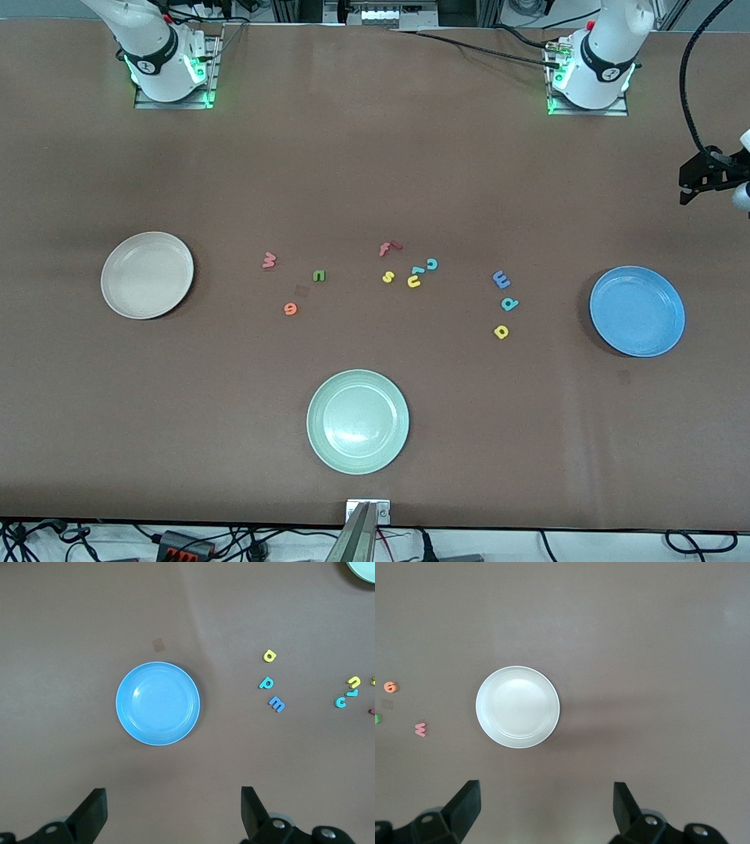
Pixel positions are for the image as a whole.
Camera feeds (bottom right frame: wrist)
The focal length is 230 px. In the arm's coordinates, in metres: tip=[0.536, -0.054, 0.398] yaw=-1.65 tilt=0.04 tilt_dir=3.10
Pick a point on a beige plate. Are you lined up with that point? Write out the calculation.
Beige plate: pixel (517, 708)
Spot straight below the gripper: (557, 704)
Offset right in the image ≈ -0.098 m
Offset up in the image ≈ -0.010 m
Image right, in the arm's axes = (cos(yaw), sin(yaw)) = (cos(-1.65), sin(-1.65)) = (-0.079, -0.997)
Image up, in the arm's axes = (-sin(yaw), cos(yaw)) = (0.997, -0.079)
Move = offset right × image right + offset up × image up = -0.098 × (-0.079, -0.997) + (-0.010) × (0.997, -0.079) = (-0.002, 0.098) m
Target = tip + move = (0.536, -0.054) + (-0.002, 0.098) = (0.534, 0.044) m
Distance to move = √((-0.002)² + 0.098²) = 0.098 m
Lined up (within 0.02 m)? 0.098 ≥ 0.02, so no
